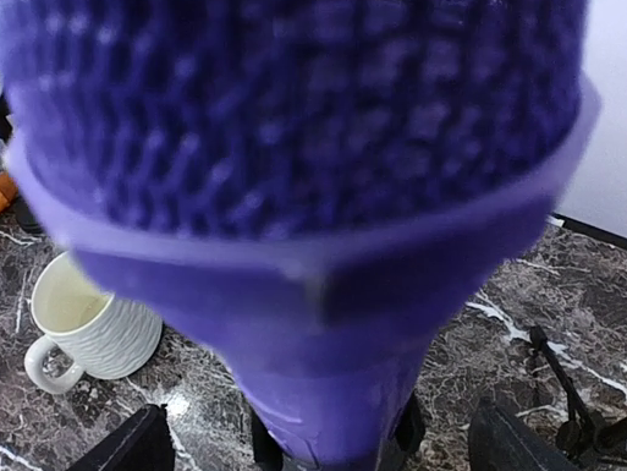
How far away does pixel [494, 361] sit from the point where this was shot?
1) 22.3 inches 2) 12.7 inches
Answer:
2
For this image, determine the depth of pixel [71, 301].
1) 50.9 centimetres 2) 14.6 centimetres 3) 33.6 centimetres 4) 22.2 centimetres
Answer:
3
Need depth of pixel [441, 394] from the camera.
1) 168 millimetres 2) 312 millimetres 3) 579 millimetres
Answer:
2
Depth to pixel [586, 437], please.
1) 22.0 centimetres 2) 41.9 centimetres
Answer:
1
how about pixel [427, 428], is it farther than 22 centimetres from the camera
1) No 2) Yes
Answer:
2
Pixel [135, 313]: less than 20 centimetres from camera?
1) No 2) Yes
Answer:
1
